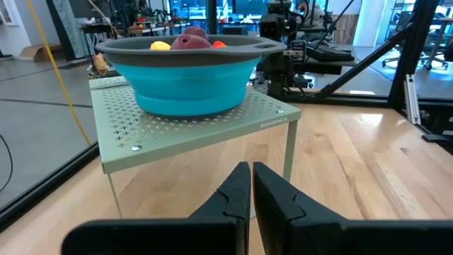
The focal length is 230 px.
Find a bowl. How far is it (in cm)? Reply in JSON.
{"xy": [187, 82], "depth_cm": 21.6}
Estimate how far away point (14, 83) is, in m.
3.94
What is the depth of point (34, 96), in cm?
334.7
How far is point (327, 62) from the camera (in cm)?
106.3
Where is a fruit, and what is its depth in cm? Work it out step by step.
Location: (187, 42)
Opposite edges: (173, 42), (209, 42)
Size in the image = 209 - 173 = 36 px
Real size: about 3.3 cm
Distance = focal length * real size / size in the image = 230 * 3.3 / 36 = 21.1 cm
